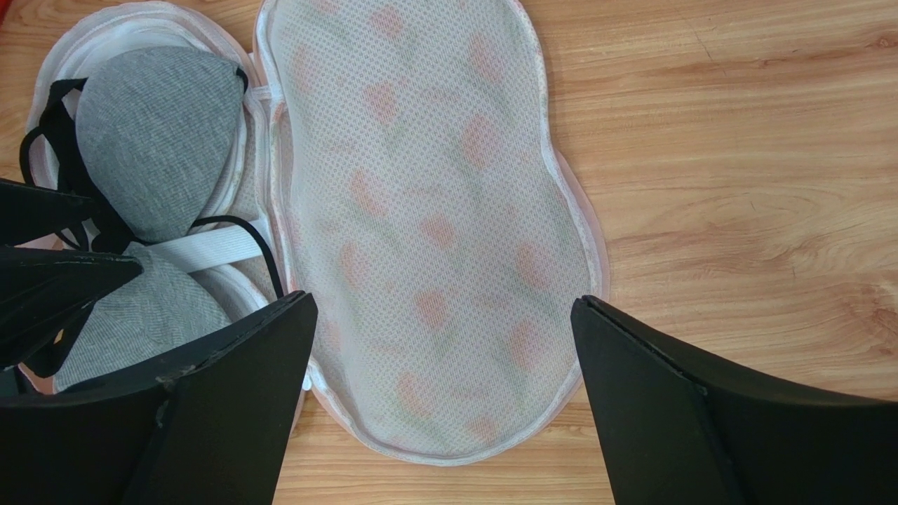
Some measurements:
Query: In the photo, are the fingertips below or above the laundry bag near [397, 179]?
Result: below
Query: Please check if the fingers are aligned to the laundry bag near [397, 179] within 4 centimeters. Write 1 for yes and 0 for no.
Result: 0
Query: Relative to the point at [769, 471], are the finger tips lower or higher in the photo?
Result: higher
